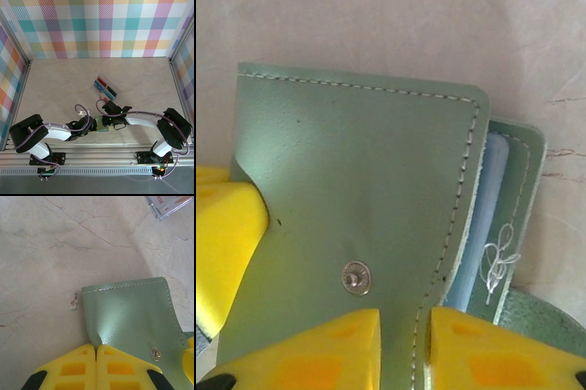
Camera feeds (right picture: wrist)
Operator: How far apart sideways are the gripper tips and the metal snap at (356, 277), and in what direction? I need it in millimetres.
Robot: left: 11 millimetres
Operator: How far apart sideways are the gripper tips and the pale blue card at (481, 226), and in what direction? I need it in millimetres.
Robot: right: 19 millimetres
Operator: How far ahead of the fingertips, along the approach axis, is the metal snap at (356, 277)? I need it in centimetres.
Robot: 1.5 centimetres
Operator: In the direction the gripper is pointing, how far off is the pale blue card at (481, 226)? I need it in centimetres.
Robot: 1.5 centimetres
